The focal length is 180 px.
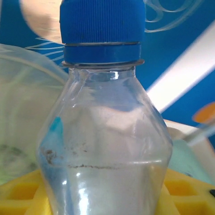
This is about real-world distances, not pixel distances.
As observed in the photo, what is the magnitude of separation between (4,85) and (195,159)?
0.700 meters

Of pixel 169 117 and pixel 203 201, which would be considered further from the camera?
pixel 169 117

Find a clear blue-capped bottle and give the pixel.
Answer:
[104,135]

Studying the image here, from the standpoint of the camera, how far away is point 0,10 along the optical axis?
0.312 meters

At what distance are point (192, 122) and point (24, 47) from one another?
683mm

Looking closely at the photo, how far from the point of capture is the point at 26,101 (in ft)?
1.056

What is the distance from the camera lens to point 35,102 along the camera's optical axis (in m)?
0.321

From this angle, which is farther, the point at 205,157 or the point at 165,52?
the point at 205,157

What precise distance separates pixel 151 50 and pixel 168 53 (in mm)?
49

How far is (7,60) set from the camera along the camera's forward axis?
0.270m

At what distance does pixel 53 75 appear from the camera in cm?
29.0

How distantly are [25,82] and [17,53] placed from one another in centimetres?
5.1

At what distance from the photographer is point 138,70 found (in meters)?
0.480

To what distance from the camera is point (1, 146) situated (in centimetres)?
42.7

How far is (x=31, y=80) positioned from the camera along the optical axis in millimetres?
296

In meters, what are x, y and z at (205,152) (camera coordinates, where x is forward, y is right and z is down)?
(0.772, 0.424, 0.192)

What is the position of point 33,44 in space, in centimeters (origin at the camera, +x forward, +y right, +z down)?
(37.3, -16.1, -13.8)

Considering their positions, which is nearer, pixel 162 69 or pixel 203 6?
pixel 203 6
